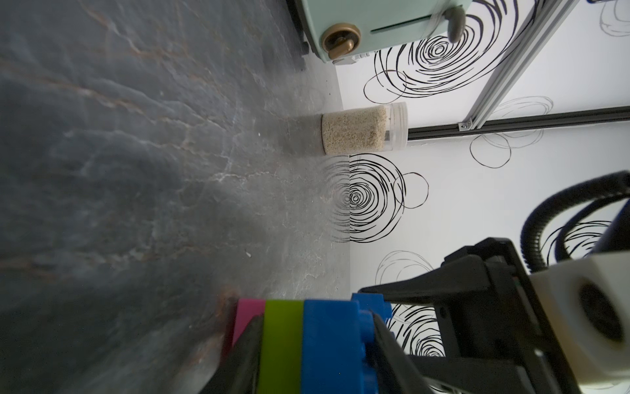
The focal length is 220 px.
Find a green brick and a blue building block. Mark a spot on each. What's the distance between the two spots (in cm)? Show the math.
Green brick: at (281, 350), depth ≈ 8.0 cm
Blue building block: at (338, 330), depth ≈ 7.3 cm
Gap across the image ≈ 2.3 cm
Depth gap = 8.0 - 7.3 = 0.7 cm
Total distance = √(gap across the image² + depth gap²) = √(2.3² + 0.7²) = 2.4 cm
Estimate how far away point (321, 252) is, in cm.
30.6
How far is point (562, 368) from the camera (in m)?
0.113
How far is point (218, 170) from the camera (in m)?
0.105
